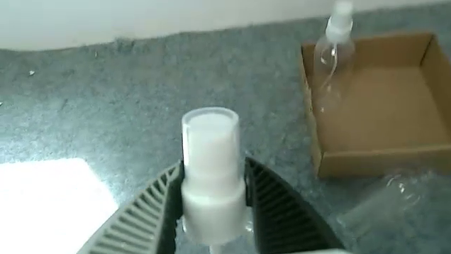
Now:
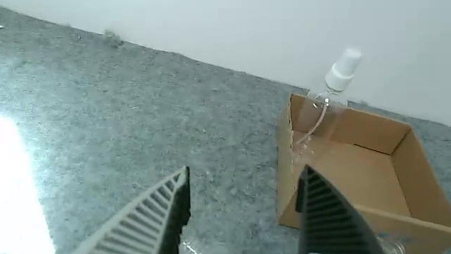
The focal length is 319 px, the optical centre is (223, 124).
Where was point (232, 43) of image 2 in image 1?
[231, 0]
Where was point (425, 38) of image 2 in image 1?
out of view
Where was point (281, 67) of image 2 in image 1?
[287, 5]
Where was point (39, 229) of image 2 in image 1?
hidden
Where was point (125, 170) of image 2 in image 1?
hidden
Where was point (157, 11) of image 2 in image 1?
out of view
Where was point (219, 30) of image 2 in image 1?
out of view
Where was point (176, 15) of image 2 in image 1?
out of view
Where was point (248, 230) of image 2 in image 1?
hidden
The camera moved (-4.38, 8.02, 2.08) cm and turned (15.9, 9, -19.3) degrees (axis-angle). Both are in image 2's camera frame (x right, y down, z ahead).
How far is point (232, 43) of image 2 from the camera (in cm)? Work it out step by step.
Match in image 1: (231, 0)
Lens distortion: small
Without the rotation = (231, 0) rotated by (-15.9, -9, 19.3) degrees = (206, 94)
Disparity in y = 94 − 43 = 51 px
Pixels from centre = 94 − 124 = -30 px
Depth = (focal length × move down − pixels from centre × move ahead) / disparity = (319 × 8.02 − (-30) × 2.08) / 51 = (2558.38 − (-62.4)) / 51 = 2620.78 / 51 = 51.4 cm
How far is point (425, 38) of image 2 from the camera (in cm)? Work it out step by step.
Match in image 1: out of view, so can't triangulate
Estimated depth ≈ 44.8 cm
